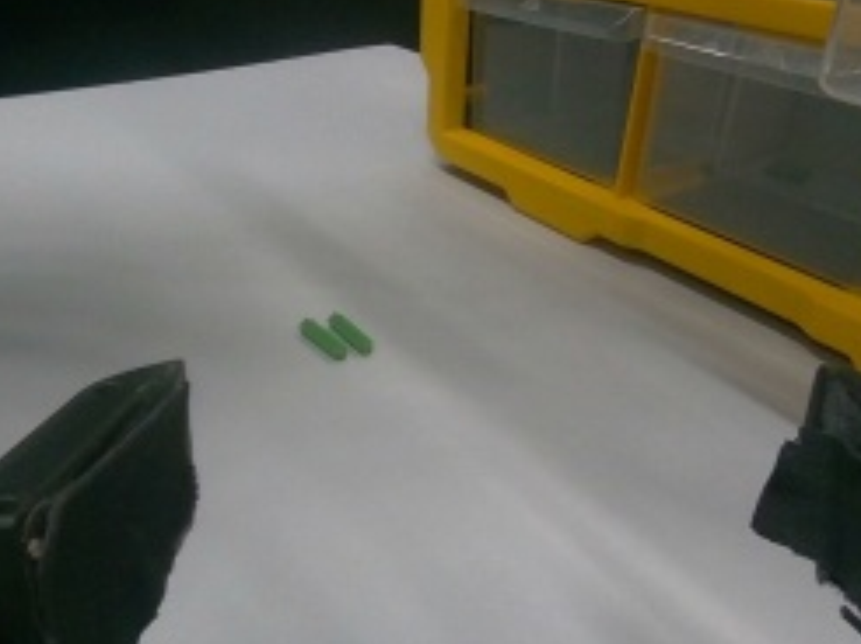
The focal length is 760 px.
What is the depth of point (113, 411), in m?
0.08
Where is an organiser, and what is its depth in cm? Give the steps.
Position in the image: (778, 166)
Endpoints: (728, 234), (806, 46)
Apparent size = sqrt((806 - 728)^2 + (234 - 46)^2) = 204 px
Actual size ≈ 7.9 cm
Distance = focal length * actual size / apparent size = 760 * 7.9 / 204 = 29.4 cm
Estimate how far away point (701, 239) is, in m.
0.32
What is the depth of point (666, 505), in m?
0.23
